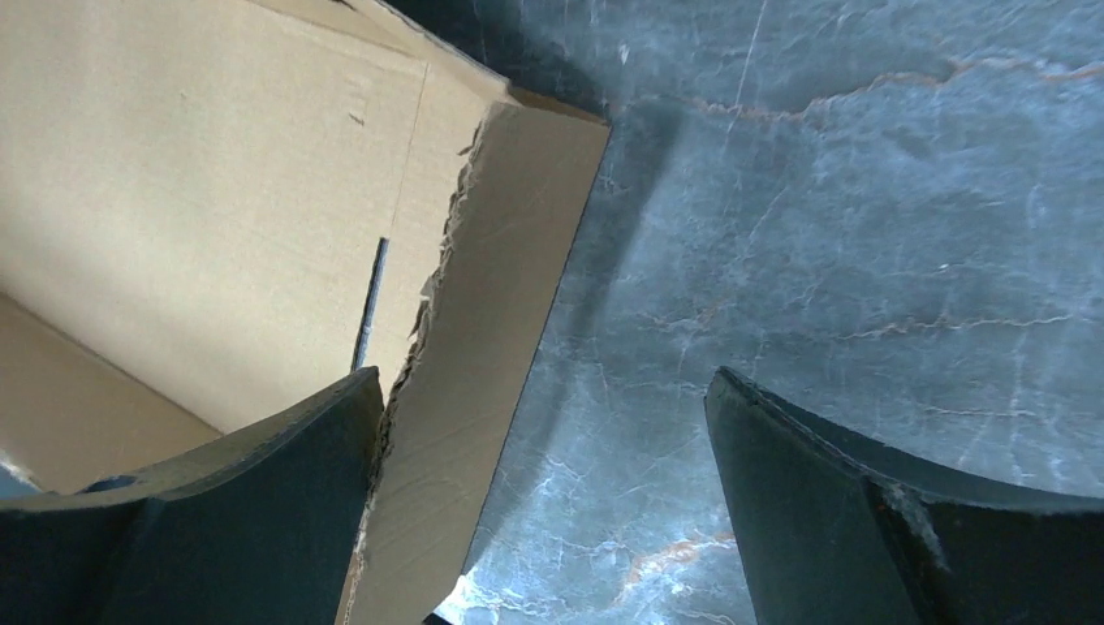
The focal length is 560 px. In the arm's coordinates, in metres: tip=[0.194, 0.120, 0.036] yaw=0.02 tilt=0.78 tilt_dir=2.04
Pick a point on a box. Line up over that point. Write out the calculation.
Box: pixel (293, 194)
Where the gripper would land: (581, 350)
Offset right in the picture ~ -0.112 m
Offset up in the picture ~ 0.047 m
Picture right, in the arm's axes = (cos(yaw), sin(yaw)) = (cos(0.02), sin(0.02)) = (1.000, 0.020)
Picture up, in the arm's axes = (-sin(yaw), cos(yaw)) = (-0.020, 1.000)
Move = offset right * picture right + offset up * picture up = -0.112 * (1.000, 0.020) + 0.047 * (-0.020, 1.000) = (-0.113, 0.045) m
Goal = tip + move = (0.194, 0.120) + (-0.113, 0.045) = (0.081, 0.165) m
Length of the move = sqrt((-0.113)**2 + 0.045**2) = 0.122 m
Lined up before moving (within 0.02 m)? 0.122 >= 0.02, so no
